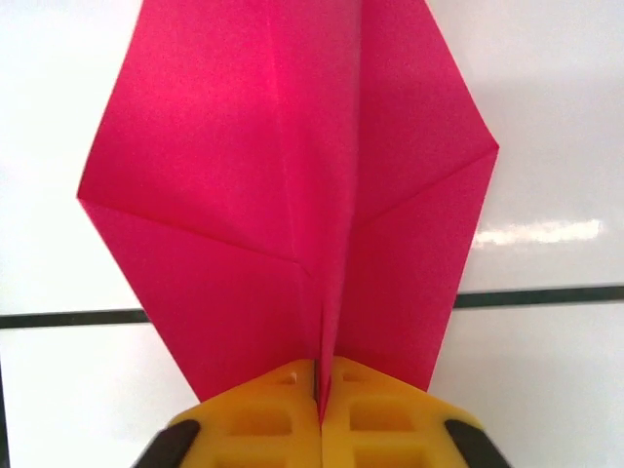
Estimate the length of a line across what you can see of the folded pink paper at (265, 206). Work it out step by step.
True size ≈ 9.9 cm
Endpoints: (84, 206), (480, 206)
Apparent size = 480 − 84 = 396 px
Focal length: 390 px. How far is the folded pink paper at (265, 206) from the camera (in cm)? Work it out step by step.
Depth = focal length × true size / apparent size = 390 × 9.9 / 396 = 9.8 cm
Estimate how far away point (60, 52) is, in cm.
10.4
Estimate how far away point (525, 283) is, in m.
0.091
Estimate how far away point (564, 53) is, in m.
0.087
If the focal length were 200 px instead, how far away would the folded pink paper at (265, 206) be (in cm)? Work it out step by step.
Depth = focal length × true size / apparent size = 200 × 9.9 / 396 = 5.0 cm
